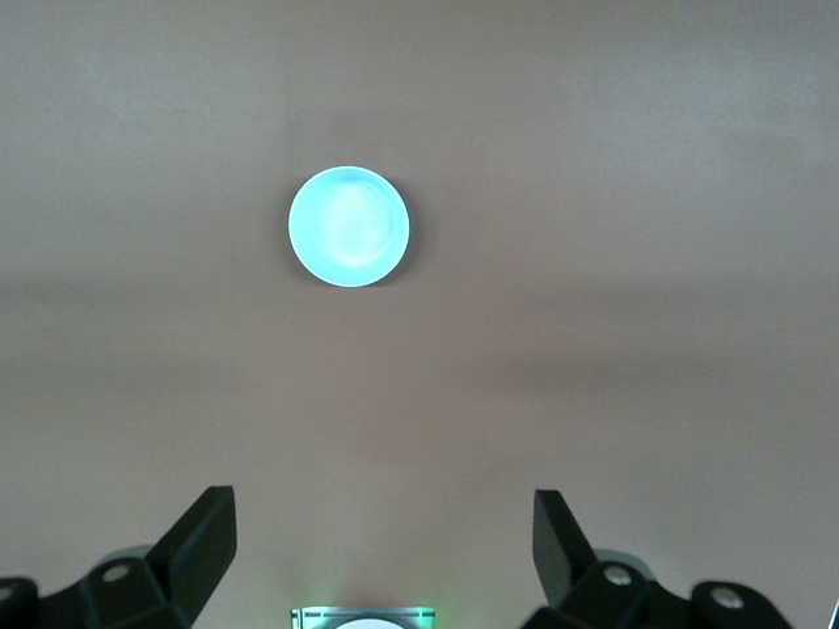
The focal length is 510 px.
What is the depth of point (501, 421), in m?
0.62
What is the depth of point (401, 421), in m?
0.61
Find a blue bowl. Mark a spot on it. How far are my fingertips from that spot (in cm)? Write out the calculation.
Where the fingertips would meet: pixel (389, 501), depth ≈ 16.4 cm
Blue bowl: pixel (348, 216), depth ≈ 54.3 cm
Ahead = object depth - fingertip depth = 54.3 - 16.4 = 37.9 cm
Right of the fingertips ≈ -6.9 cm
Down from the fingertips ≈ -16.6 cm
Straight-line distance = √(ahead² + right² + down²) = √(37.9² + (-6.9)² + (-16.6)²) = 41.9 cm
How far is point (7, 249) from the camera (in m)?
0.54
